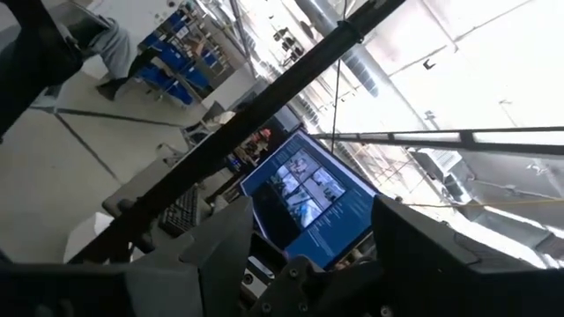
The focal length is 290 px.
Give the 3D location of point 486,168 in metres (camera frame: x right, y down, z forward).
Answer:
(2.811, 0.125, 3.945)

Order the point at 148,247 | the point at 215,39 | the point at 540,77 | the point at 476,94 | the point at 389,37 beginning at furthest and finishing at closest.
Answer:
the point at 215,39 → the point at 389,37 → the point at 476,94 → the point at 540,77 → the point at 148,247

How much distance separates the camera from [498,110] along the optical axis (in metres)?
3.217

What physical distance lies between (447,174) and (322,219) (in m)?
4.181

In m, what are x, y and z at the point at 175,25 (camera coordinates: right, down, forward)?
(-1.818, -2.227, 4.707)

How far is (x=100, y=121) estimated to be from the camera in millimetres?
3331

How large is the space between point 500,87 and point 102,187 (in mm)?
4118

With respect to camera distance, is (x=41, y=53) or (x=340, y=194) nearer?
(x=41, y=53)

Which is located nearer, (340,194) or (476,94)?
(340,194)

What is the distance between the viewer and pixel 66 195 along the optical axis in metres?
2.104

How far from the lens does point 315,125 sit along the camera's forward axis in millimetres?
4924

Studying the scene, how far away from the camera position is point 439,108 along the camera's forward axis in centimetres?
393.6

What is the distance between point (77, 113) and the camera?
3.065 metres

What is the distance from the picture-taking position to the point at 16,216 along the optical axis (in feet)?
5.489

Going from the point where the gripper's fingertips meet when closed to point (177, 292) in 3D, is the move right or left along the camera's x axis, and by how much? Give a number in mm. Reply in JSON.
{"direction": "left", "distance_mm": 30}

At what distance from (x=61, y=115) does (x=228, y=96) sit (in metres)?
2.846

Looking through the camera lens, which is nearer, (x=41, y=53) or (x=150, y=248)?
(x=41, y=53)

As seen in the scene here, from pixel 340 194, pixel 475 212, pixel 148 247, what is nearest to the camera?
pixel 148 247

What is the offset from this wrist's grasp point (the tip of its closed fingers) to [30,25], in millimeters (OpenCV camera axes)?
(-396, -222, 318)

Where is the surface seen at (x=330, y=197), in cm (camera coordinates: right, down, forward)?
(15.9, 13.2, 98.7)

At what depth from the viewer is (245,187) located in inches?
53.55

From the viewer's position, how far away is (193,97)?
17.441 ft

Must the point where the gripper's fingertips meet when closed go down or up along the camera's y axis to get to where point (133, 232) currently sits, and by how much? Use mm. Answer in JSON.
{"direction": "down", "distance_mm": 102}

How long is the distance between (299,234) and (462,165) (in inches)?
169.97

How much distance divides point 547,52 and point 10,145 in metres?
4.406

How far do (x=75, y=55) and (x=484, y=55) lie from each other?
144.01 inches

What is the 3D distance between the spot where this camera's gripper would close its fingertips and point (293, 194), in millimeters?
1016
